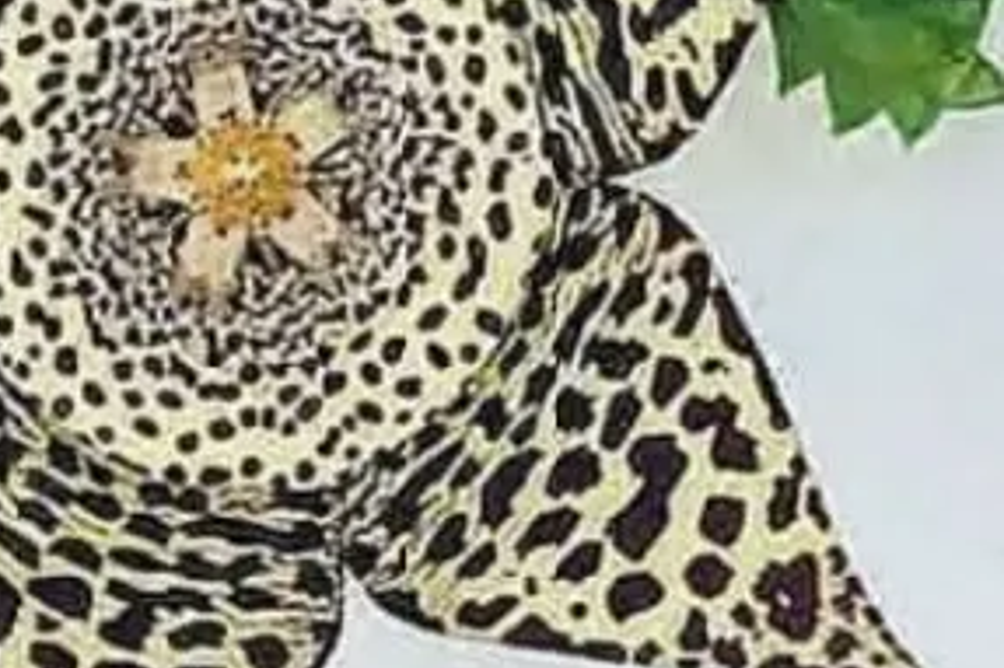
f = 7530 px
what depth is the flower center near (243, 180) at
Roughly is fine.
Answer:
40 cm
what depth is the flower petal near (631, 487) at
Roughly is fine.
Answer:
42 cm
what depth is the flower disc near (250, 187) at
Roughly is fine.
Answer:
40 cm
